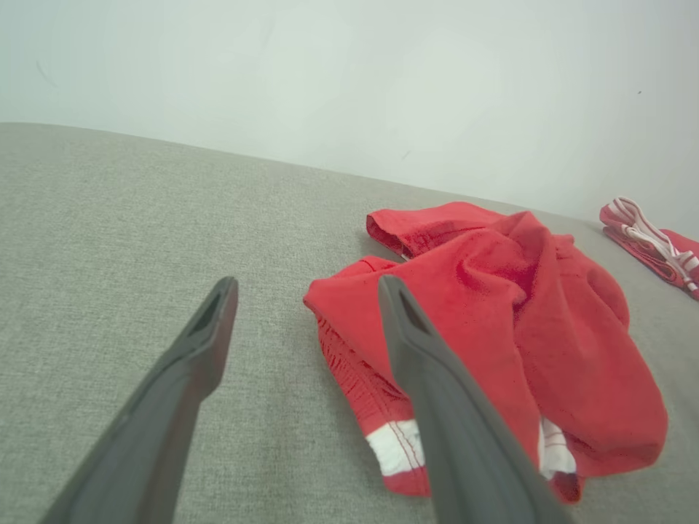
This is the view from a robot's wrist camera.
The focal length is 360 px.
Input: What is the distance between the camera and the spot at x=675, y=289 (centimeters)?
Output: Maybe 44.8 centimetres.
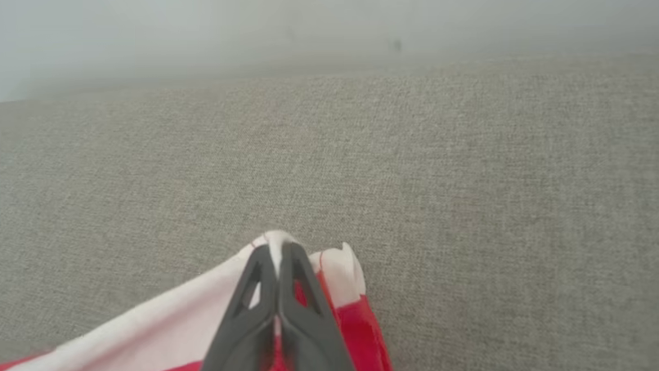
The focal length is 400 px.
Input: What is the distance between the camera and the spot at x=47, y=321 (centimeters)?
Output: Maybe 16.4 centimetres.
